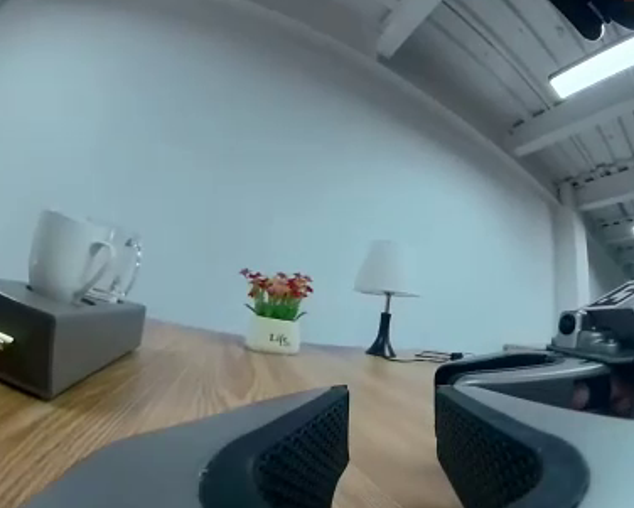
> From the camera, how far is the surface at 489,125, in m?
Looks like 2.003 m.
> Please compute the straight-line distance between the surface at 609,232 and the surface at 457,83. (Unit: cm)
The distance is about 400.4 cm.
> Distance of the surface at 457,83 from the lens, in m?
Its depth is about 1.887 m.
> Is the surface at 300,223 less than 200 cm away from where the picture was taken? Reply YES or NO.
YES.
